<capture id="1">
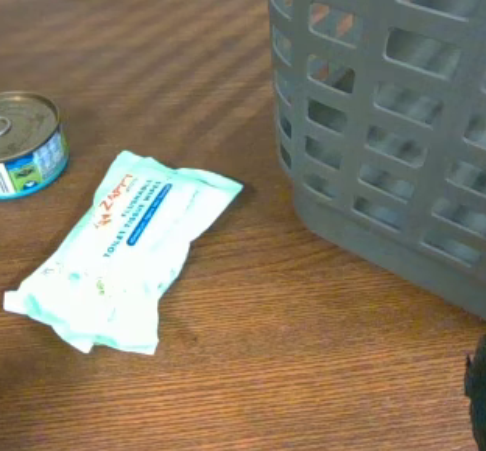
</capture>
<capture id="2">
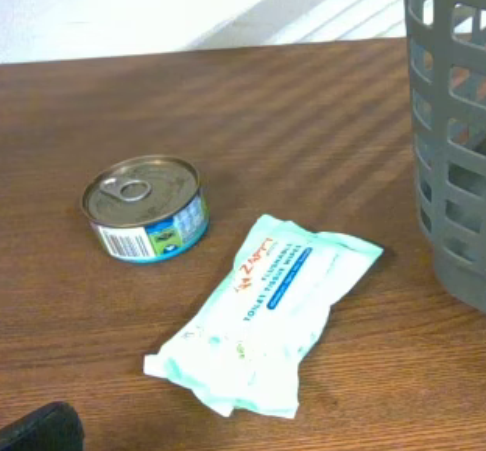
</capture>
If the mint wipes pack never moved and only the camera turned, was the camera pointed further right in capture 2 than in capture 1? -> no
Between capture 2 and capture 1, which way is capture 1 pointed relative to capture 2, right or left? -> right
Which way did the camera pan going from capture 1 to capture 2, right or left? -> left
